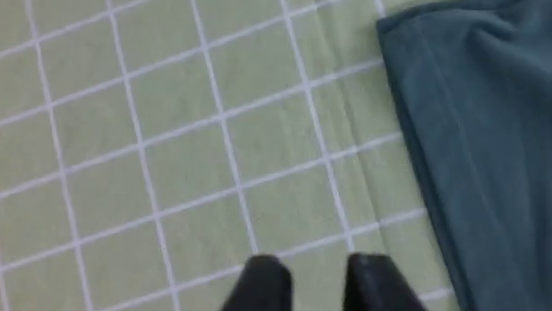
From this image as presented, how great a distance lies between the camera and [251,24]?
1.376 ft

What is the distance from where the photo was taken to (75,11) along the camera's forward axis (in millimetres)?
454

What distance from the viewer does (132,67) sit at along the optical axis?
0.438 metres

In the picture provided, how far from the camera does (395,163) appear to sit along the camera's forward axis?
1.273 ft

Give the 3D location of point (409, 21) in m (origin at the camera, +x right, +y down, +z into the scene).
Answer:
(0.065, -0.065, 0.388)

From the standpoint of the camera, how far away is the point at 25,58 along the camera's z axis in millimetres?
460

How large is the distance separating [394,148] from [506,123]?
0.054 meters

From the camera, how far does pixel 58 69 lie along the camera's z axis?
0.452 metres

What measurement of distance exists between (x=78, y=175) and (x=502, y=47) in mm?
231

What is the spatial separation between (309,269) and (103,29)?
0.176m

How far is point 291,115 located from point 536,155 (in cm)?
12.0

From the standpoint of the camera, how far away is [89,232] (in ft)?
1.423

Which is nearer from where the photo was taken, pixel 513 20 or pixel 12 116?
pixel 513 20

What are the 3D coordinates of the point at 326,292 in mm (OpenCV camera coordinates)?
(24, 65, 391)

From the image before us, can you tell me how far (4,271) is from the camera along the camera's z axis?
0.446 metres

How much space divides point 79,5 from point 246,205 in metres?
0.152

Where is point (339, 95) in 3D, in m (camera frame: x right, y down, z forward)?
(0.032, -0.030, 0.401)

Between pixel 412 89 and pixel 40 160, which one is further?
pixel 40 160

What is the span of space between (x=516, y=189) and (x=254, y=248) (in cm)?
13.0

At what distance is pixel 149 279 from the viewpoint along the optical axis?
16.53 inches

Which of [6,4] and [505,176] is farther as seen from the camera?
[6,4]
